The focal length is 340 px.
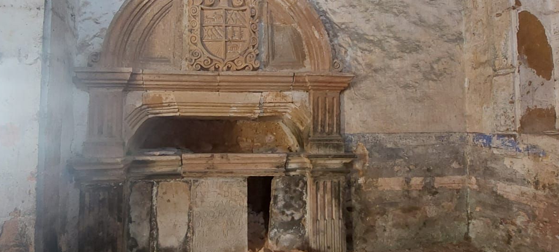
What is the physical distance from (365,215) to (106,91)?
9.07 feet

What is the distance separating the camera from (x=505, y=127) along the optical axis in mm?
3462

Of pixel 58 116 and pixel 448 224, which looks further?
pixel 448 224

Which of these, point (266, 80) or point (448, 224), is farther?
point (448, 224)

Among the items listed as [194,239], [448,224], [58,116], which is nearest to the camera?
[58,116]

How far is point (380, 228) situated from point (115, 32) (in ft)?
10.5

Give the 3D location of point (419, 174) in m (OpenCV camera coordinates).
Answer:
(1.44, 0.50, 3.67)

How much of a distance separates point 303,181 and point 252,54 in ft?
4.42

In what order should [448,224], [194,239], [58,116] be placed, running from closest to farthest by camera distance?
[58,116]
[194,239]
[448,224]

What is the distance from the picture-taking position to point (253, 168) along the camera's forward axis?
3220mm

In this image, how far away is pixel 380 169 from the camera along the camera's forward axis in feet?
11.6

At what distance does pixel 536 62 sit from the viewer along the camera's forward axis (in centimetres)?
338

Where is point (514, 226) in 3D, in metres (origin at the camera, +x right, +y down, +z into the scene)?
(2.20, 0.94, 3.44)

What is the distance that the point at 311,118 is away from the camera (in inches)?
131

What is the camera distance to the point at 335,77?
3296 mm

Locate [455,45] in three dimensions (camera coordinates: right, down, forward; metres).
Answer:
(1.90, -0.89, 3.80)

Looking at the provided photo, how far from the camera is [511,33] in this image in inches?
133

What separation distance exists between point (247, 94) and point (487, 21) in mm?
2566

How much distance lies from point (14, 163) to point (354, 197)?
115 inches

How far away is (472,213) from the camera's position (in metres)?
3.80

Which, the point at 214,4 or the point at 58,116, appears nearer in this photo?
the point at 58,116

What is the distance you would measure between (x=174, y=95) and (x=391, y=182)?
2341mm

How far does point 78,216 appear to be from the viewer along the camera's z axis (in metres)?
2.80
